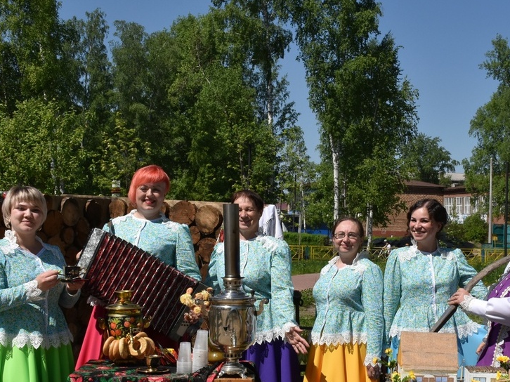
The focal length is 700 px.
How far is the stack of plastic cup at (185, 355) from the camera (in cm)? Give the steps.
Edges: (184, 341), (184, 374)
Actual size ≈ 16.7 cm
Size in pixels = 374 − 341 = 33 px
Distance from the camera = focal length × actual size ÷ size in pixels = 700 × 16.7 ÷ 33 = 354.2 cm
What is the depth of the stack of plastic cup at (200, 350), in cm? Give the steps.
Edges: (200, 328), (198, 370)
Actual size ≈ 21.8 cm
Size in pixels = √((200 − 198)² + (370 − 328)²) = 42 px
Distance from the camera = focal length × actual size ÷ size in pixels = 700 × 21.8 ÷ 42 = 363.3 cm
